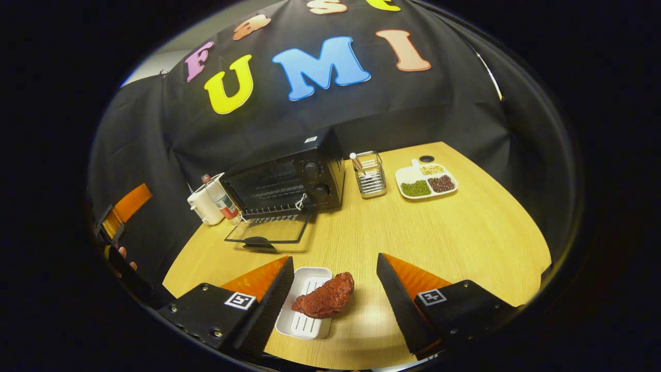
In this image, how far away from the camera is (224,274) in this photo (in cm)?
31.1

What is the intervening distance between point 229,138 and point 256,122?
0.197 m

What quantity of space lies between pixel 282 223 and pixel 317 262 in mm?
184

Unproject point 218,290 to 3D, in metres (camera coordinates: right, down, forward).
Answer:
(-0.068, 0.069, 0.063)

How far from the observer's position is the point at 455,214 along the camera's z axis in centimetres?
26.6

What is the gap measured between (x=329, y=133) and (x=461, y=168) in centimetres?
42.0

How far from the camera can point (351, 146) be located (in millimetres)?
644

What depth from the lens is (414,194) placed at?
352 mm

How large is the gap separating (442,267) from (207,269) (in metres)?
0.587

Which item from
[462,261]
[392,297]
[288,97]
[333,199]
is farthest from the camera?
[288,97]

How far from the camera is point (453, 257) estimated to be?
0.638 feet

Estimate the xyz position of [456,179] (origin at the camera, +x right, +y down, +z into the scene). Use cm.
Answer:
(33.1, -3.1, 35.2)

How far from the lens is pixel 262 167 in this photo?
1.219 feet

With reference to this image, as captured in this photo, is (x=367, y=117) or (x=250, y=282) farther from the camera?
(x=367, y=117)

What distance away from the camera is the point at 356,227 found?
1.128ft

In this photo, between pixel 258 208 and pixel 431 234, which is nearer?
pixel 431 234

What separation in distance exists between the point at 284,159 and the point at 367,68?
1.639 ft

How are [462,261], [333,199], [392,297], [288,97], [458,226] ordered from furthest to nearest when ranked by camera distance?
[288,97]
[333,199]
[458,226]
[462,261]
[392,297]

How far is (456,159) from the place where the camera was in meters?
0.431

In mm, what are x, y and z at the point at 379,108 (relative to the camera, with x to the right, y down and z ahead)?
(175, -346, 536)

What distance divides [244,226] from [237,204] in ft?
0.305

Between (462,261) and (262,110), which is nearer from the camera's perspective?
(462,261)

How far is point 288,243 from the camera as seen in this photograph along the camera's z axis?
31.6cm
